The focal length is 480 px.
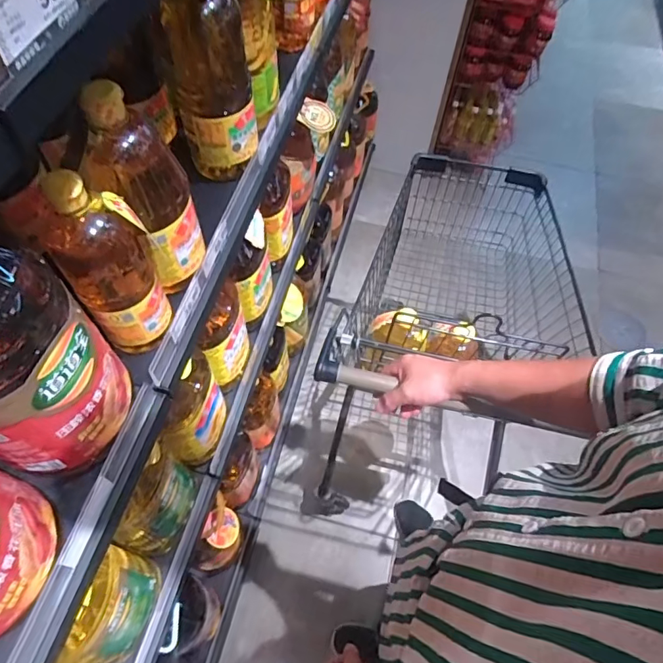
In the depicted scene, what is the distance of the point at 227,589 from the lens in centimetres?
114.2

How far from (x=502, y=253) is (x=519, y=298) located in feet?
0.696

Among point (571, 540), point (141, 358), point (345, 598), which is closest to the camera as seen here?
point (571, 540)

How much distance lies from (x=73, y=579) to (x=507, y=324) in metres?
1.034

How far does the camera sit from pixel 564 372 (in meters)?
0.528

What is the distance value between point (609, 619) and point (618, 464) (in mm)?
136

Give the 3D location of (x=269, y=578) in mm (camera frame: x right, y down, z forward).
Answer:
(-172, 682, 1275)

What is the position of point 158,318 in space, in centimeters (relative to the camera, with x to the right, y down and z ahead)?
(-21.6, -1.6, 58.8)

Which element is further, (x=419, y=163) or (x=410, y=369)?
(x=419, y=163)

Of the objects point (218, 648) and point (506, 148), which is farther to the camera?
point (506, 148)

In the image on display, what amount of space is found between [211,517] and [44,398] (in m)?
0.625

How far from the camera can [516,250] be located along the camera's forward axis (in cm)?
124.6

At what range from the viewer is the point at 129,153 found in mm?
520

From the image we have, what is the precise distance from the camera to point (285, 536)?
4.384 ft

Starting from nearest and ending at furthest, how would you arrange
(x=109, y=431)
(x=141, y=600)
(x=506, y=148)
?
(x=109, y=431) → (x=141, y=600) → (x=506, y=148)

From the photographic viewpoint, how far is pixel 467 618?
35.1 centimetres

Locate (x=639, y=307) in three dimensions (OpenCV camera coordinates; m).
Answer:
(1.154, -0.087, 1.822)

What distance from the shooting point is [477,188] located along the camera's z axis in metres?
1.223

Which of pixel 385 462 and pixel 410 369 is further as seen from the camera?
pixel 385 462

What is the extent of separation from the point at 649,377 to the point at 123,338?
1.872ft

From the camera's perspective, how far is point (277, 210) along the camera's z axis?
3.388 feet

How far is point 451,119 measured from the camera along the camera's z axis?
6.337 ft

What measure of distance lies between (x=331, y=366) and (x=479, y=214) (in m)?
0.805
